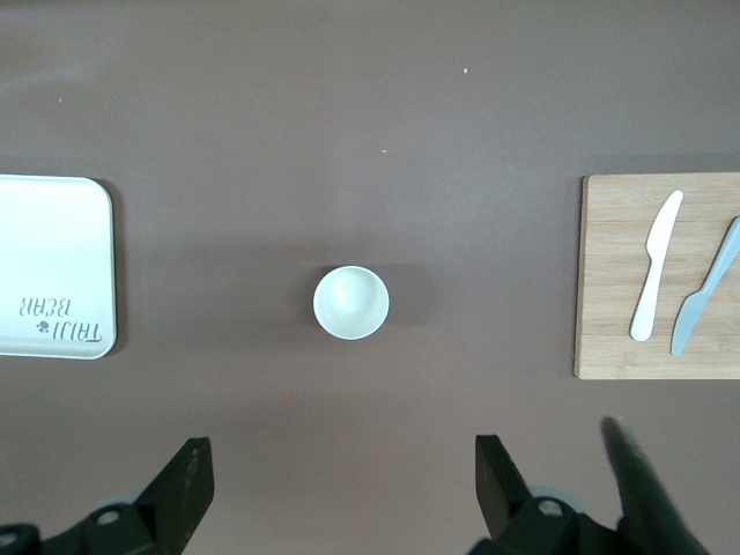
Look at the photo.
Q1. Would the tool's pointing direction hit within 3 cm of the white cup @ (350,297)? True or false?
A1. True.

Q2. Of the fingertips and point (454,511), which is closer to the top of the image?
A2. The fingertips.

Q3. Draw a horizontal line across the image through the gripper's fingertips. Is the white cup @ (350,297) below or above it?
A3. Above.

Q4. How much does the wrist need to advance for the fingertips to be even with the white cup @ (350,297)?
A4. Approx. 37.2 cm.

